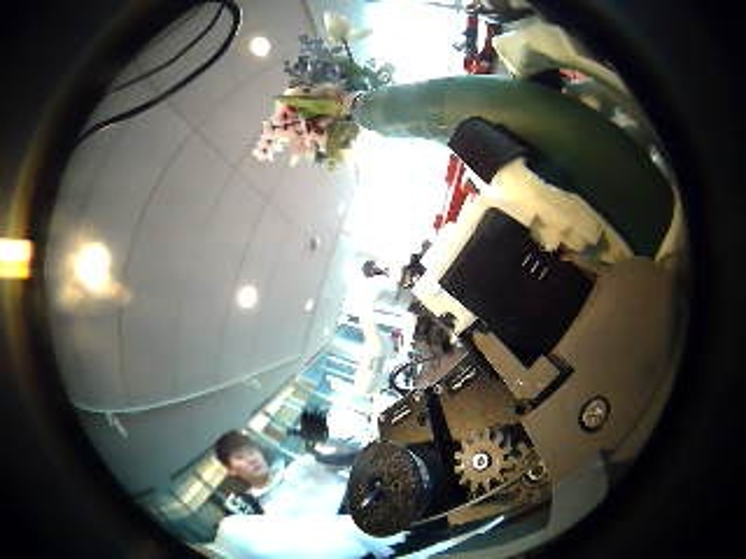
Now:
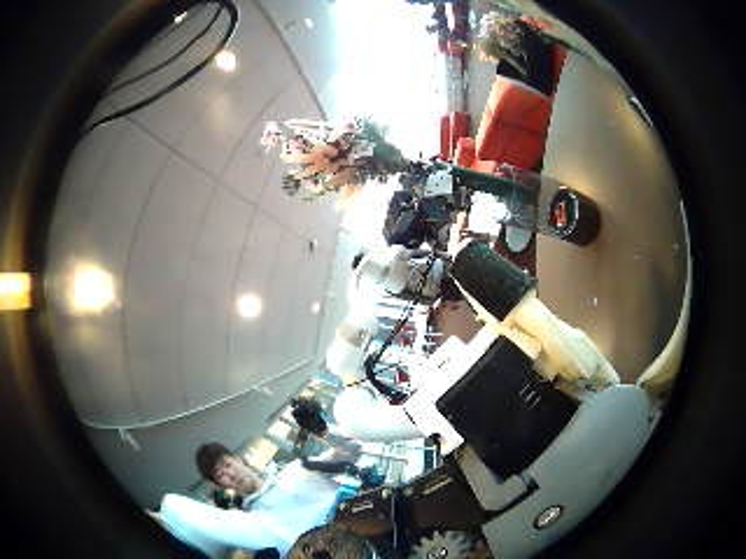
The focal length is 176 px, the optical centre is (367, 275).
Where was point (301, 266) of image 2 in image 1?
[302, 263]
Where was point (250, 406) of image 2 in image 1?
[237, 397]
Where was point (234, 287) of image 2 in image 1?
[236, 278]
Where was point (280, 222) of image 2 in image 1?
[288, 218]
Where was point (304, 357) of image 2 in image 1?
[293, 353]
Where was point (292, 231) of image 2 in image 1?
[297, 228]
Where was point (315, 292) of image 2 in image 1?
[311, 289]
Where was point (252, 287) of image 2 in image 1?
[254, 280]
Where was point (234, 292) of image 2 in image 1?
[236, 282]
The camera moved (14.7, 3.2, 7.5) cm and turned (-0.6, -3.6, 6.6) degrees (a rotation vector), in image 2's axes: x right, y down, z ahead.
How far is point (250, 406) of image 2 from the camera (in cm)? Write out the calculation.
Match in image 1: (237, 397)
Lens distortion: too large to triangulate
Depth ≈ 160.2 cm
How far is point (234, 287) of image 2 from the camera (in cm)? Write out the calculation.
Match in image 1: (236, 278)
Lens distortion: too large to triangulate
Depth ≈ 151.7 cm
